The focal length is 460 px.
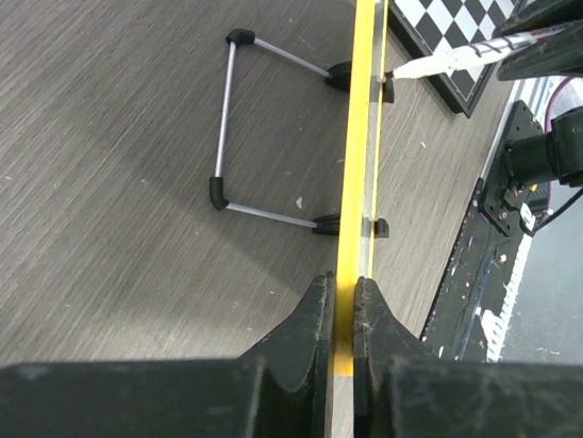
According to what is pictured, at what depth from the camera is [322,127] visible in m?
0.435

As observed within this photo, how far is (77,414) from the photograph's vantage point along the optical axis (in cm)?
3.4

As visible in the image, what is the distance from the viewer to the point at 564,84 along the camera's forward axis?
27.18 inches

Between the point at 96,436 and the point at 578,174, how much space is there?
1.873 ft

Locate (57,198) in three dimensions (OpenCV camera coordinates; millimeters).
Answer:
(-147, -13, 313)

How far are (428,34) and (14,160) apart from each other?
417mm

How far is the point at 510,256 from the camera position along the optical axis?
56.4 centimetres

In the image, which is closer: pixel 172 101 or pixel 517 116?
pixel 172 101

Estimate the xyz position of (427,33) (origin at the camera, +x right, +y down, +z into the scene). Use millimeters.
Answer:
(153, -208, 504)

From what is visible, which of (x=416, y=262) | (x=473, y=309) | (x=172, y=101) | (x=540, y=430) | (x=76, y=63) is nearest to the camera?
(x=540, y=430)

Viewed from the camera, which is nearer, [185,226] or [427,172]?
[185,226]

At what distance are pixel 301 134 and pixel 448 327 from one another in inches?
10.35

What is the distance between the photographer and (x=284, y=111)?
41.4 cm

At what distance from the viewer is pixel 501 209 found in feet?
1.838

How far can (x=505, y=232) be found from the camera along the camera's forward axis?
0.558m

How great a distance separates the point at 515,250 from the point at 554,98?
0.271 metres

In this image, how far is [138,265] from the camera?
0.332 m

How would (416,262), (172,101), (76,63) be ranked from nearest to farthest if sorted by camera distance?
(76,63)
(172,101)
(416,262)

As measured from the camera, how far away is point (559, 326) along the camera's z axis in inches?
23.89

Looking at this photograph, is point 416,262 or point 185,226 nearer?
point 185,226

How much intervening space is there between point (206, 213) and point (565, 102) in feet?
2.131

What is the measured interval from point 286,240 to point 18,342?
0.650ft

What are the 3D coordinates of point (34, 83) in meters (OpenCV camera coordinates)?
(-0.162, -0.086, 0.315)
